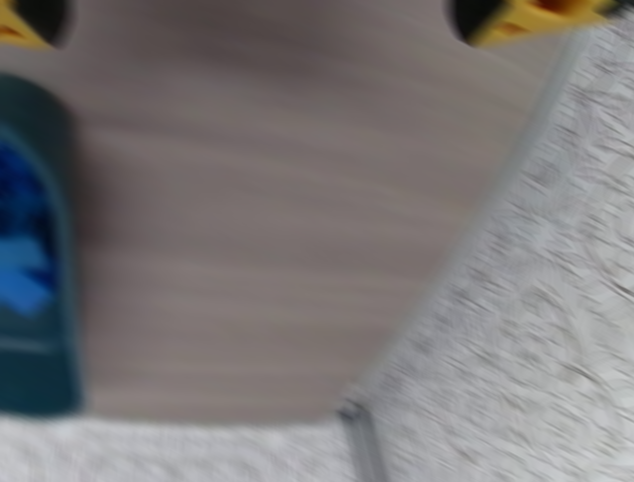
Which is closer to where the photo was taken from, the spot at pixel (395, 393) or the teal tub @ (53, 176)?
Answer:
the teal tub @ (53, 176)
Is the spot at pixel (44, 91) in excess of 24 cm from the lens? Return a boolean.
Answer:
false
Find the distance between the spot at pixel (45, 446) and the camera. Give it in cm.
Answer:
37.8 cm
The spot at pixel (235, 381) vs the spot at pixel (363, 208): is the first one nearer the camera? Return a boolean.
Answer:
false
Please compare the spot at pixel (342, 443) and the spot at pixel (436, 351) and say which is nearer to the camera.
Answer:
the spot at pixel (436, 351)
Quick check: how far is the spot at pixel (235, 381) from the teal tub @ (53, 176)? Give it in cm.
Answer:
28.9 cm
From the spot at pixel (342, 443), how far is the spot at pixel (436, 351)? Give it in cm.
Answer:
18.1 cm
